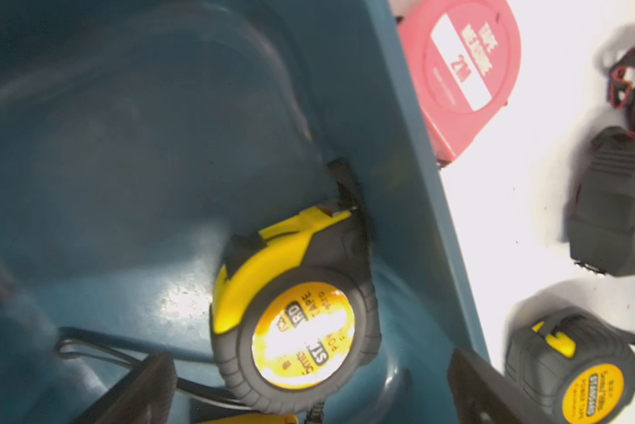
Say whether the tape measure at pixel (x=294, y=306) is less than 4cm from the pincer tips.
Yes
